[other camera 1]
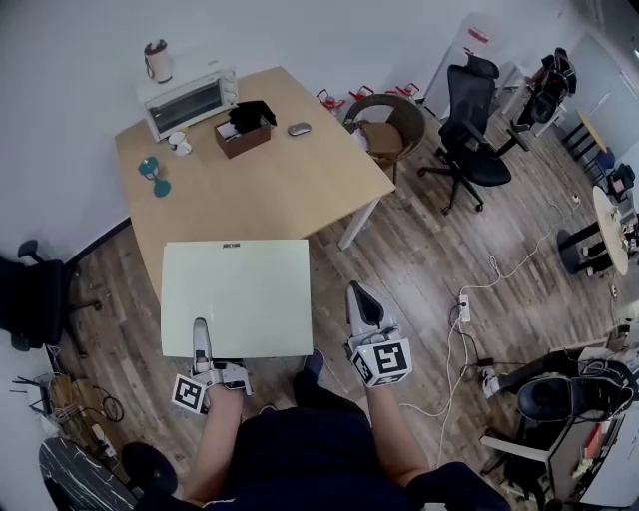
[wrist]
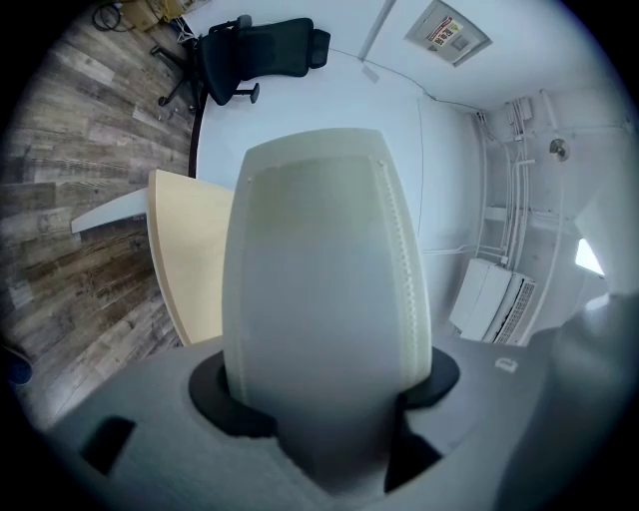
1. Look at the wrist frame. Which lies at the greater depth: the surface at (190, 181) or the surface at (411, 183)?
The surface at (411, 183).
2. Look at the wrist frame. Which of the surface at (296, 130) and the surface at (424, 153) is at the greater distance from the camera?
The surface at (424, 153).
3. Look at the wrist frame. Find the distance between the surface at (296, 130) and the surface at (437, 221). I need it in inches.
65.1 inches.
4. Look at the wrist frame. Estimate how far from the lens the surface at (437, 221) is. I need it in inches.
54.8 inches.
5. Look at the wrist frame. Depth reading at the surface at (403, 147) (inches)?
46.4 inches.
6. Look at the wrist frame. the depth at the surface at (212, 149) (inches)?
37.5 inches.
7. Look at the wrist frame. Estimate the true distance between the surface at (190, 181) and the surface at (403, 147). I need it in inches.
65.1 inches.
